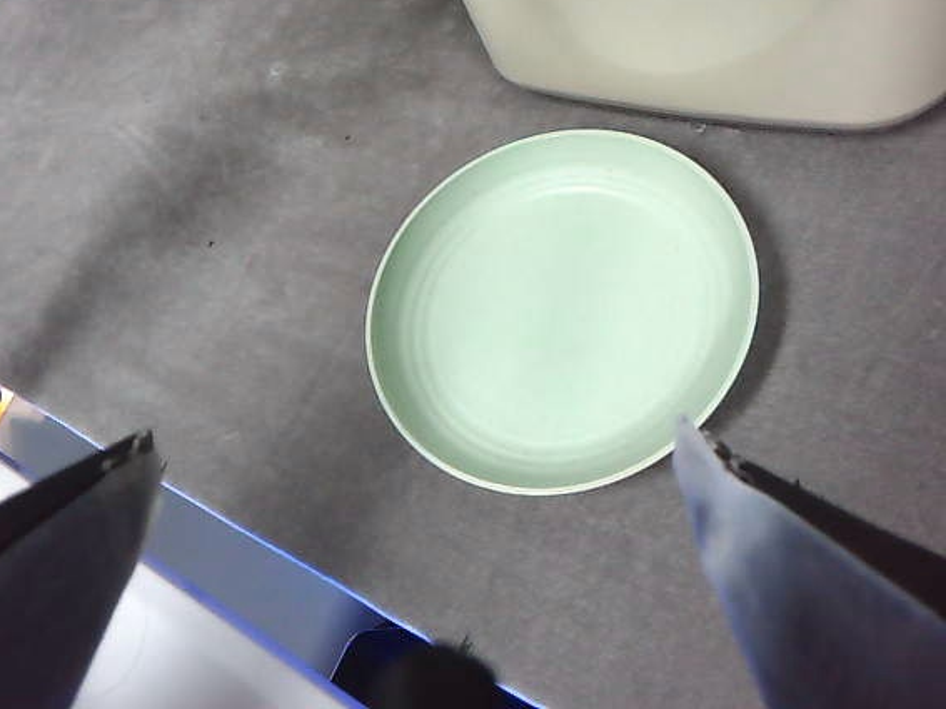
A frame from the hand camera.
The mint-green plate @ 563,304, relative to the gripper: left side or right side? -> right
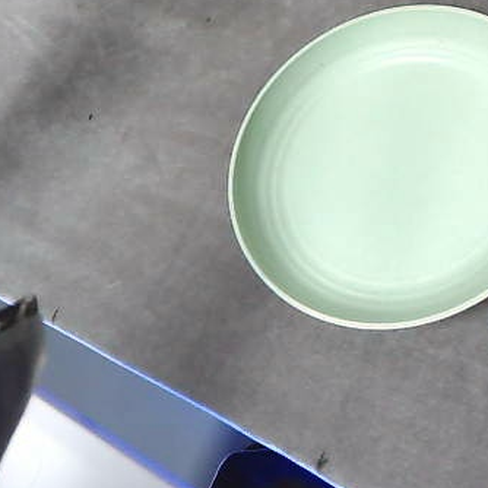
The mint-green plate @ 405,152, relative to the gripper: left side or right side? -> right
